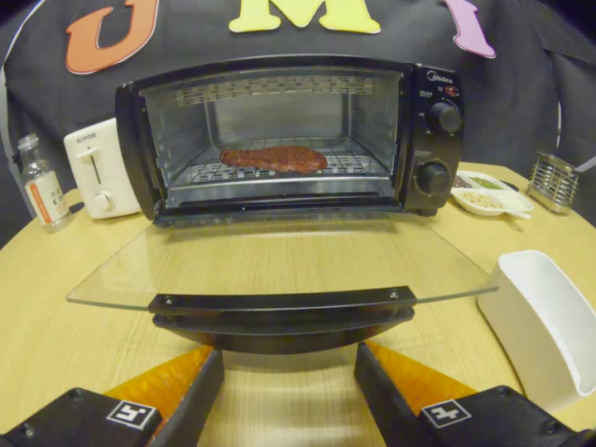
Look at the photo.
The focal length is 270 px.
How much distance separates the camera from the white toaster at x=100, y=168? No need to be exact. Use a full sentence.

The white toaster at x=100, y=168 is at a depth of 278 mm.

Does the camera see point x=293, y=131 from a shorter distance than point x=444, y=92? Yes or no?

No.

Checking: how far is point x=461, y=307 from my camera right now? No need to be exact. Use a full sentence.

As far as I can tell, point x=461, y=307 is 185 mm from the camera.

